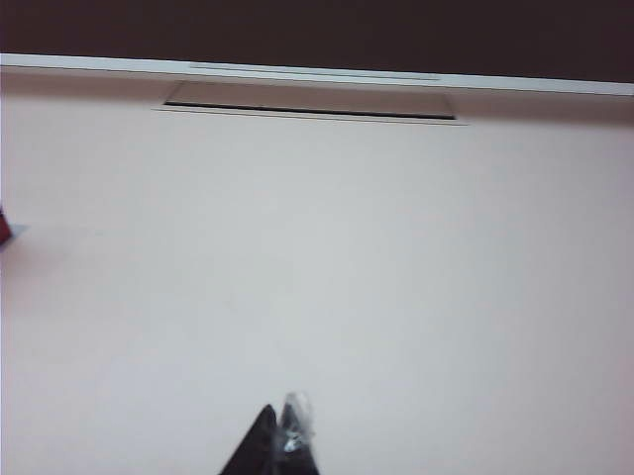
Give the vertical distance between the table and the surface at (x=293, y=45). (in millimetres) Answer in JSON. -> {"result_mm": 52}
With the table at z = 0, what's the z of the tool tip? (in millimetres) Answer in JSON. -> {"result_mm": 124}
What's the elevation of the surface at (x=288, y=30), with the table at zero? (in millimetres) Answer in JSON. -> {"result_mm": 71}
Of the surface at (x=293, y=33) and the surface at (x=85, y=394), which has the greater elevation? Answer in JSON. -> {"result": "surface at (x=293, y=33)"}
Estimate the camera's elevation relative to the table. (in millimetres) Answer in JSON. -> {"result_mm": 210}
